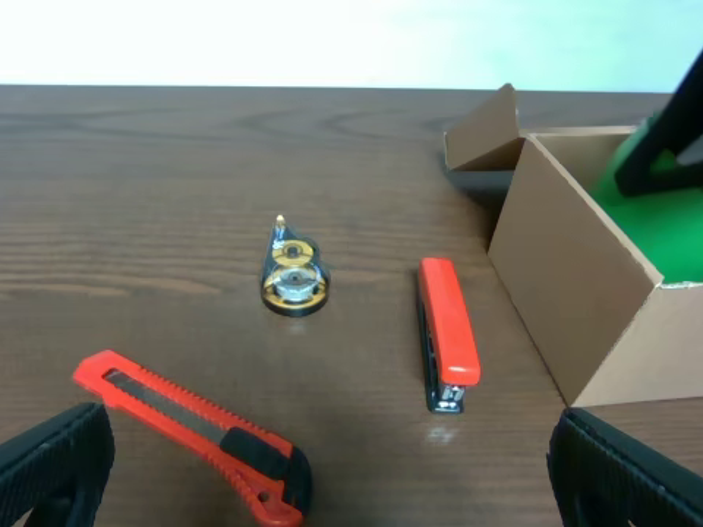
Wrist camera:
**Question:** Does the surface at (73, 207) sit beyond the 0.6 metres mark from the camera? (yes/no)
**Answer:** no

